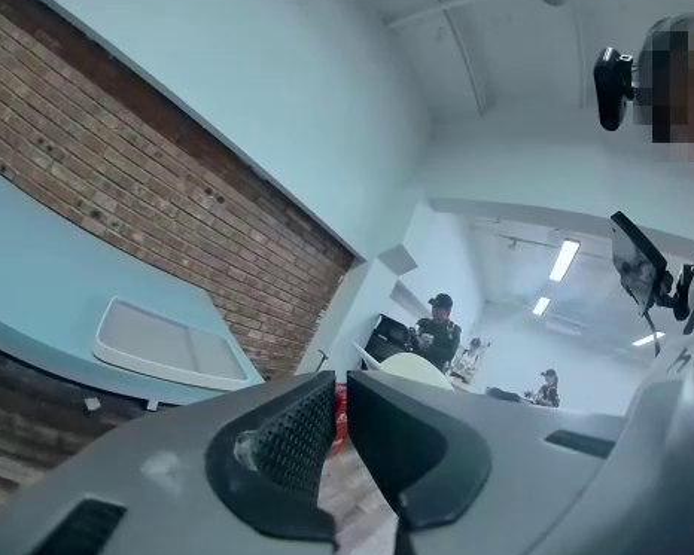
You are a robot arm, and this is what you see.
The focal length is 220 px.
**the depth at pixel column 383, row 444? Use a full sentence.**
The estimated depth of pixel column 383, row 444 from the camera is 0.08 metres.

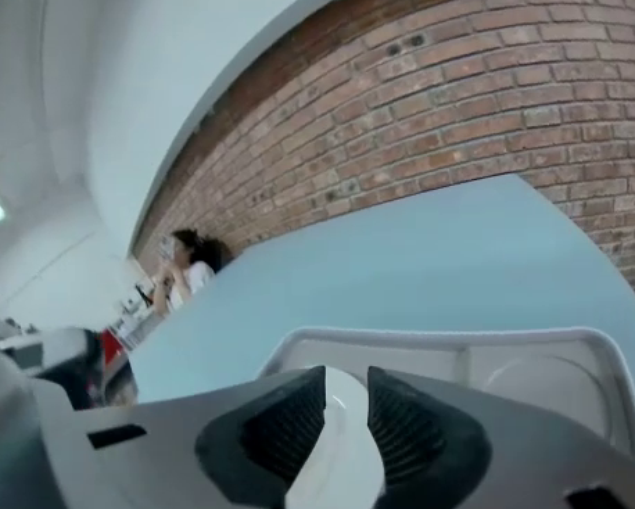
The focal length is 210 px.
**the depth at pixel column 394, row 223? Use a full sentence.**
The estimated depth of pixel column 394, row 223 from the camera is 0.49 metres.

